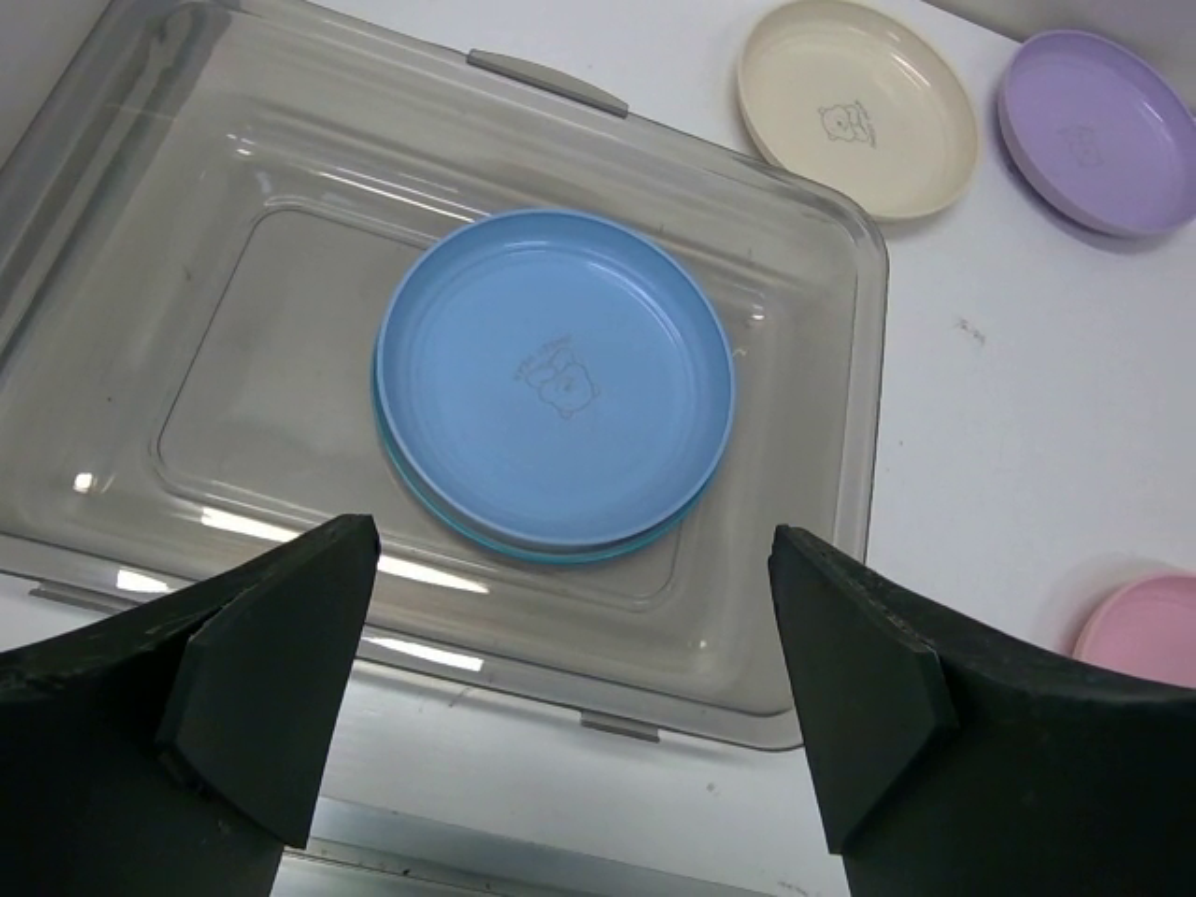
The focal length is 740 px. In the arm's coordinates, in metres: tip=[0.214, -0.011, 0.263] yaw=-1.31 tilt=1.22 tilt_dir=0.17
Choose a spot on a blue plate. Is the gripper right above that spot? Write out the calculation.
Blue plate: at (554, 374)
Going straight down, the gripper lands at: (469, 640)
Gap right in the picture: about 0.036 m
Gap up in the picture: about 0.147 m
Picture right, in the arm's axes = (cos(yaw), sin(yaw)) = (cos(-1.31), sin(-1.31)) = (0.258, -0.966)
Picture up, in the arm's axes = (-sin(yaw), cos(yaw)) = (0.966, 0.258)
Move = gap right * picture right + gap up * picture up = 0.036 * (0.258, -0.966) + 0.147 * (0.966, 0.258) = (0.151, 0.003) m
New position = tip + move = (0.214, -0.011) + (0.151, 0.003) = (0.365, -0.008) m
Length of the move = sqrt(0.151^2 + 0.003^2) = 0.151 m
Lined up (within 0.02 m)? 0.151 >= 0.02, so no
